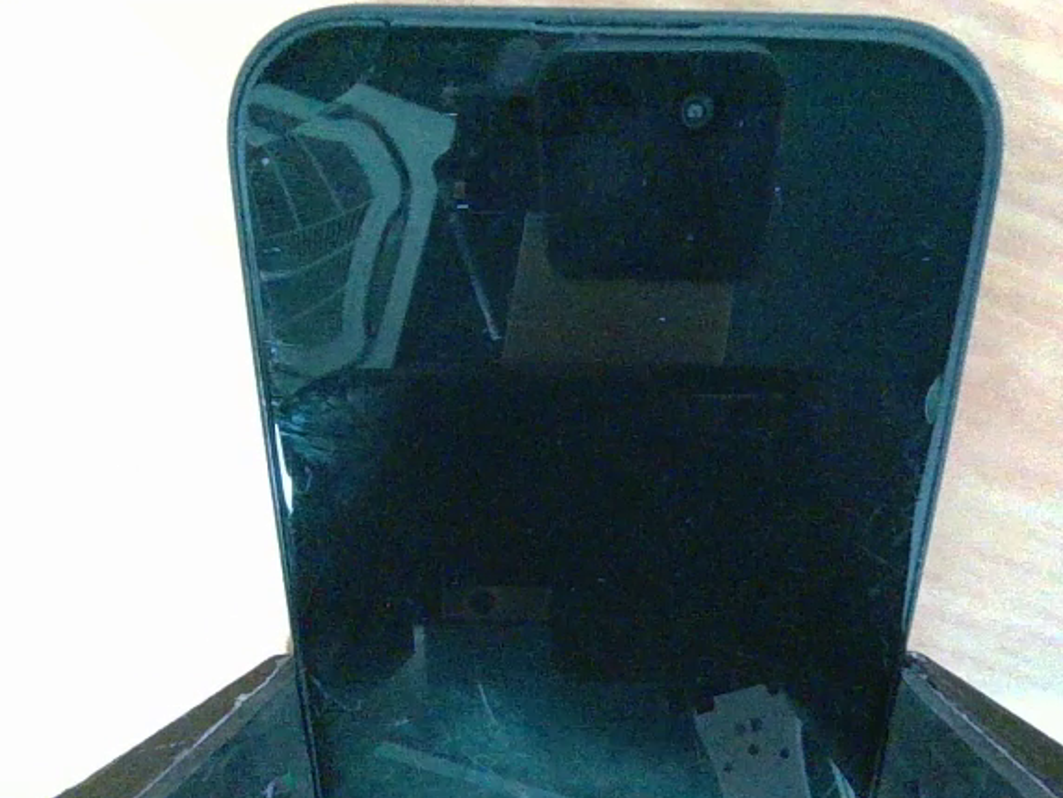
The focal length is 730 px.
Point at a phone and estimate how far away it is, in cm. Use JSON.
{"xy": [614, 285], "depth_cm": 6.9}
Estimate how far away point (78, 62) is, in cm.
7.1
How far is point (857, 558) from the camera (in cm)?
7.8
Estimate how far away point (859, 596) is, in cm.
7.9
